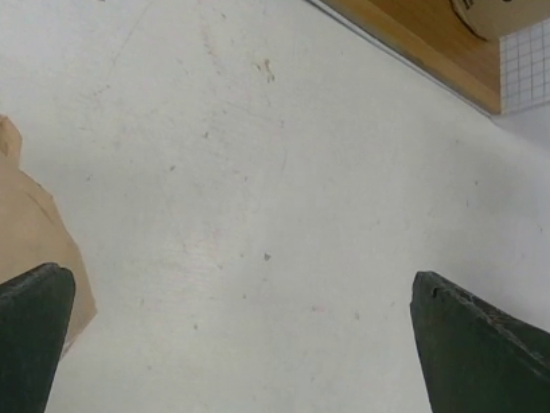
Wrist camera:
<question>Which of the surface at (273, 193) and the surface at (545, 362) is at the greater distance from the camera?</question>
<answer>The surface at (273, 193)</answer>
<question>Estimate the true distance between the surface at (273, 193) and the surface at (545, 362).</question>
<answer>Approximately 30.5 centimetres</answer>
<question>Tell me the distance from the viewpoint to the surface at (215, 62).</question>
<answer>Approximately 37.1 centimetres</answer>
<question>Report the depth difference of the surface at (432, 260) with respect to the surface at (34, 93).</question>
<answer>Approximately 20.8 centimetres</answer>
<question>Of the two, the surface at (506, 81) and the surface at (20, 311), which is closest to the camera?</question>
<answer>The surface at (20, 311)</answer>
<question>Measure the surface at (34, 93) to the surface at (215, 62), straight line.</question>
<answer>Approximately 12.2 centimetres</answer>
<question>The surface at (432, 260) to the surface at (506, 81), how far?</question>
<answer>Approximately 22.3 centimetres</answer>
